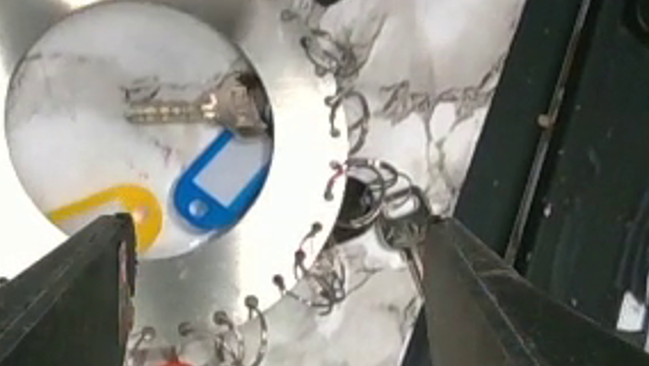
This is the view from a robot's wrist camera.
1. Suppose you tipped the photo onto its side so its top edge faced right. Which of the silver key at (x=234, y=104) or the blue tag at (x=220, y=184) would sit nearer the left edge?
the blue tag
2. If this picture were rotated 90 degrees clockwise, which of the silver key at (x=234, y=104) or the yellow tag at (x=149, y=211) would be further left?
the yellow tag
